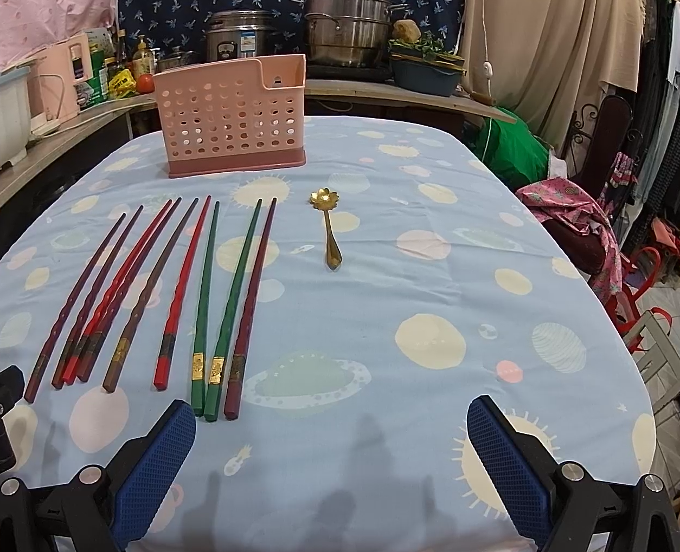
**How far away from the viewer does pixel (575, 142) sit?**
Approx. 113.1 centimetres.

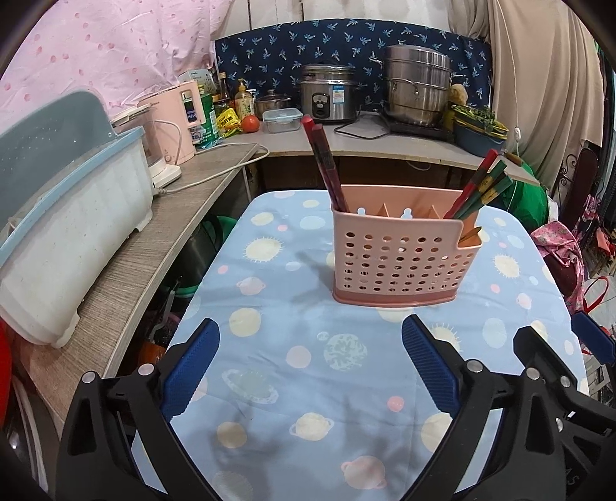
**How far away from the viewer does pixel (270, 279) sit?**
Approx. 35.4 centimetres.

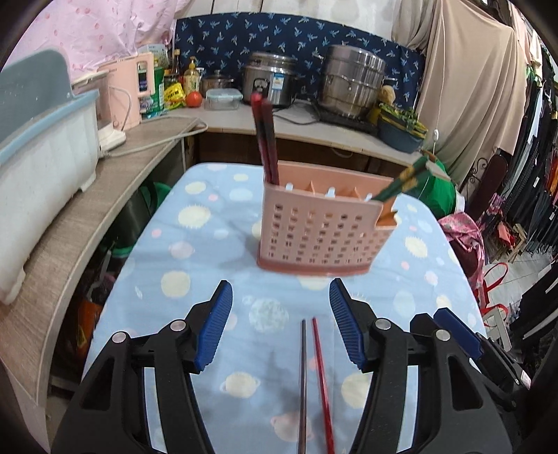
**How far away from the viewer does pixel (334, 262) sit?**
Approx. 30.0 centimetres.

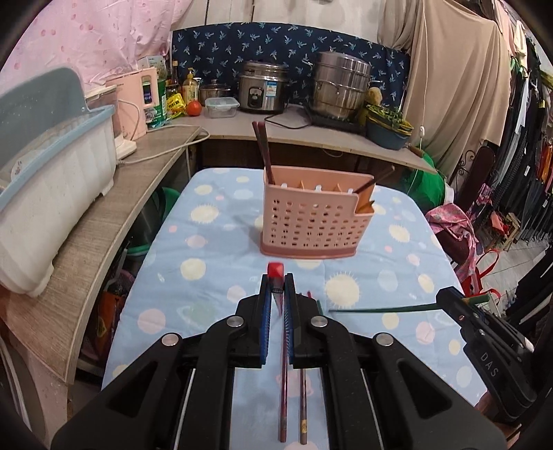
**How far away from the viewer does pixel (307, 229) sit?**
Approx. 33.4 centimetres.

